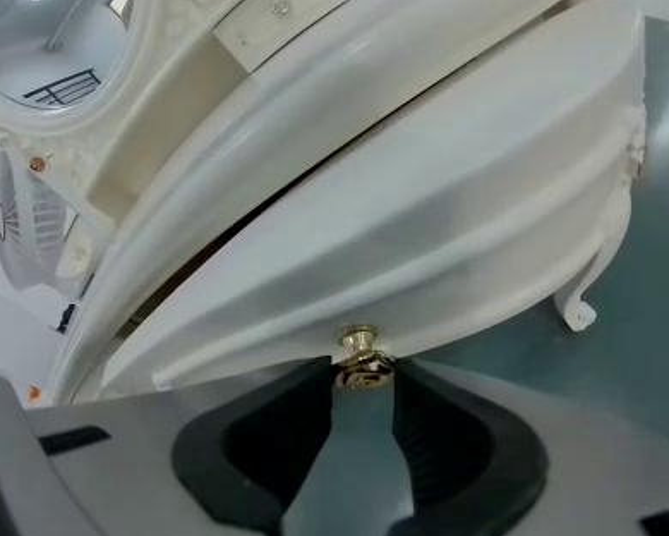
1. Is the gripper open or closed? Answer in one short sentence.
The gripper is partly open, with its fingers around a knob.
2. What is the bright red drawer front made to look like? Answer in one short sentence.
The drawer front is white, not red, and has a curved, ridged shape.
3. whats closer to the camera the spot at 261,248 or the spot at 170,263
spot at 261,248
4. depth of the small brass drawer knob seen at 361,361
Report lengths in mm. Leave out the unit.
115
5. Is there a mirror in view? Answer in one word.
Yes
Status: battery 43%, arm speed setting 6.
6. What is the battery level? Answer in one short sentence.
The battery level is 43%.
